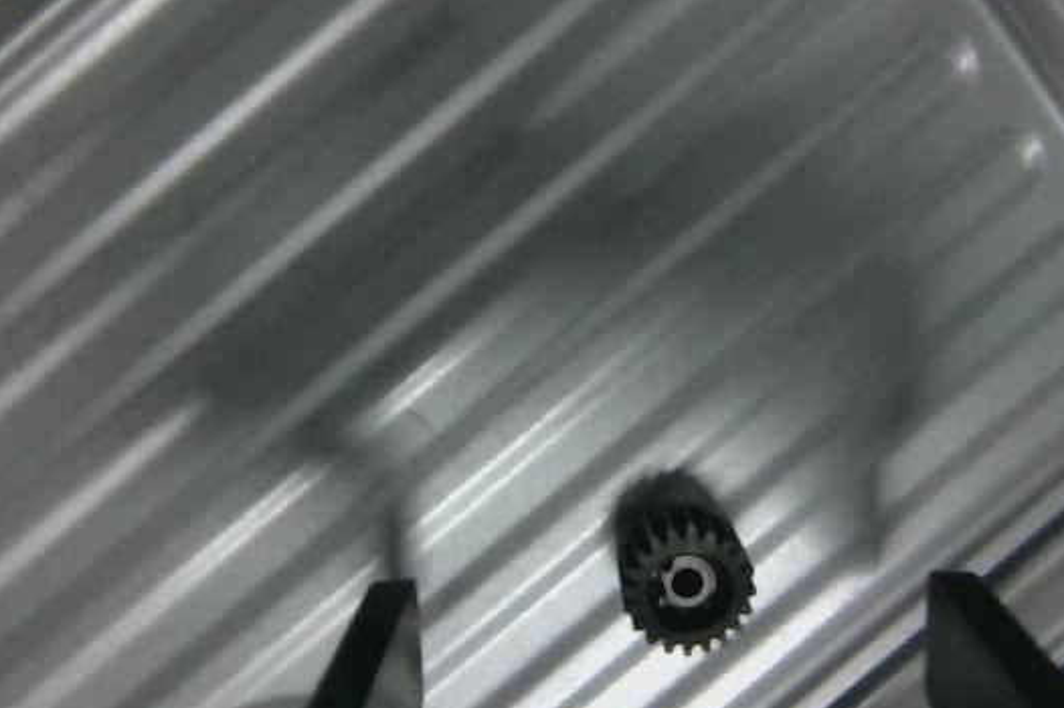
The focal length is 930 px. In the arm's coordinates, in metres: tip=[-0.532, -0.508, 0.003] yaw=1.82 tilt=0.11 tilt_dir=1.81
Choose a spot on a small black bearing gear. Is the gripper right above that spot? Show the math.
Small black bearing gear: at (682, 561)
Spot straight below the gripper: (669, 614)
Error right in the image ≈ 0.001 m
Error up in the image ≈ 0.014 m
Image right, in the arm's axes = (cos(yaw), sin(yaw)) = (cos(1.82), sin(1.82)) = (-0.247, 0.969)
Image up, in the arm's axes = (-sin(yaw), cos(yaw)) = (-0.969, -0.247)
Move = error right × image right + error up × image up = 0.001 × (-0.247, 0.969) + 0.014 × (-0.969, -0.247) = (-0.014, -0.002) m
Goal = tip + move = (-0.532, -0.508) + (-0.014, -0.002) = (-0.546, -0.510) m
Distance to move = √((-0.014)² + (-0.002)²) = 0.014 m
Lined up (within 0.02 m)? 0.014 < 0.02, so yes
